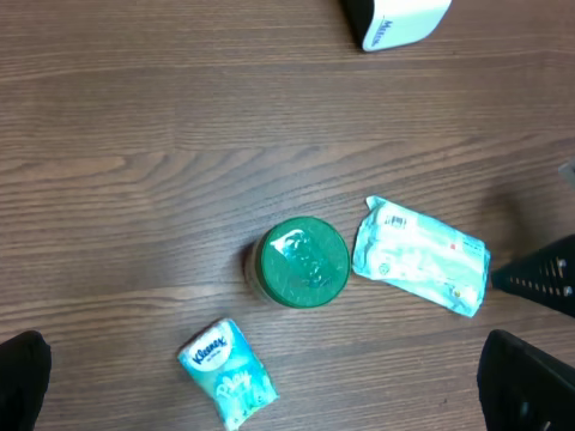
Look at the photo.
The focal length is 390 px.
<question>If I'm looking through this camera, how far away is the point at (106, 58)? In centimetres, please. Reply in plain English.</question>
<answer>Estimated at 35.8 centimetres.</answer>
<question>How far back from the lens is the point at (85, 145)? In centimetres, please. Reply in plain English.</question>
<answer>About 33.7 centimetres.</answer>
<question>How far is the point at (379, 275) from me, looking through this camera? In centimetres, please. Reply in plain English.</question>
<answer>Looks like 36.7 centimetres.</answer>
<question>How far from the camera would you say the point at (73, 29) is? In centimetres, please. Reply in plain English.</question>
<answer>35.7 centimetres, roughly.</answer>
